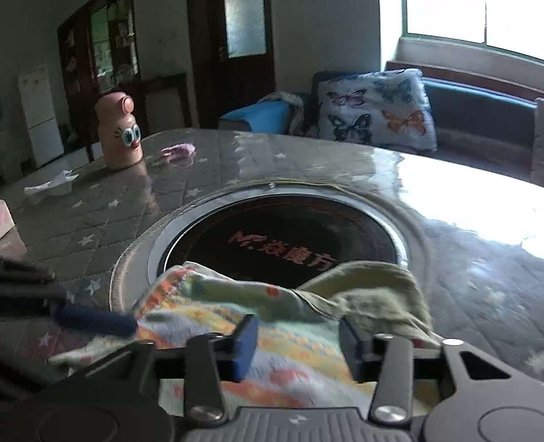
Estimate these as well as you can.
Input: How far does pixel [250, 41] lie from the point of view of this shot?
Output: Around 2.46 m
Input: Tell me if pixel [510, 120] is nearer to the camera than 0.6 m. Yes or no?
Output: No
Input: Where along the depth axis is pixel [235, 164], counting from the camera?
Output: Around 0.52 m
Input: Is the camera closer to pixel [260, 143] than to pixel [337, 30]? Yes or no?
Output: Yes
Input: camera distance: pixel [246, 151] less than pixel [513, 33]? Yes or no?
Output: Yes
